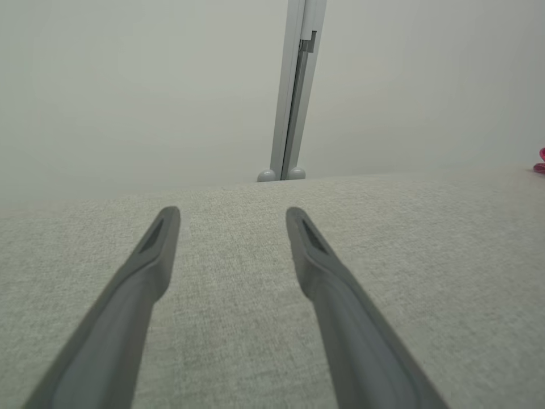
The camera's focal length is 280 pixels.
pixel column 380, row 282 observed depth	166 mm.
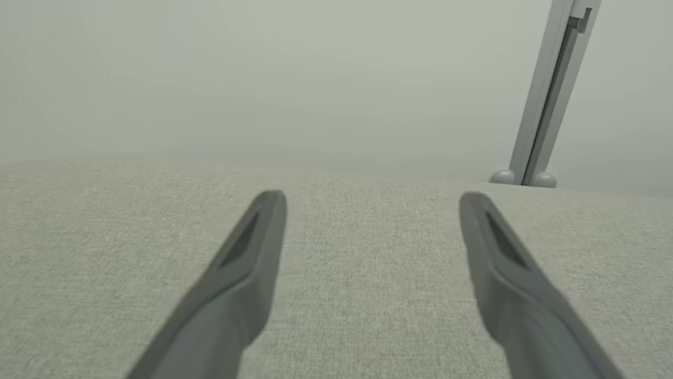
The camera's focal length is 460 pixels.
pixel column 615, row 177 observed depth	722 mm.
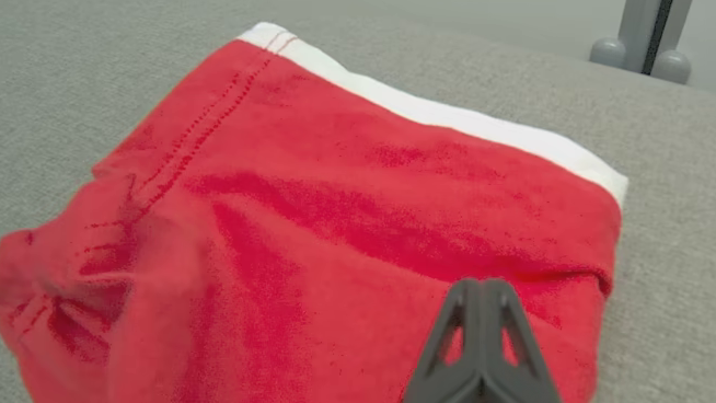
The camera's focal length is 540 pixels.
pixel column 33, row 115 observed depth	314 mm.
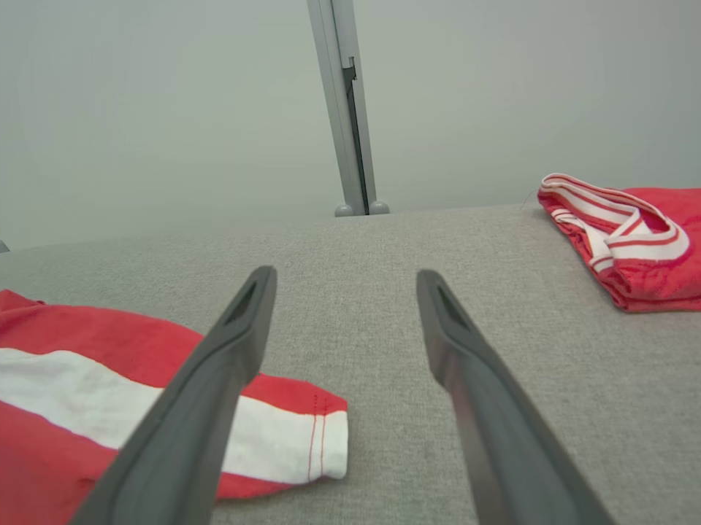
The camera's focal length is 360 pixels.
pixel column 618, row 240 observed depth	235 mm.
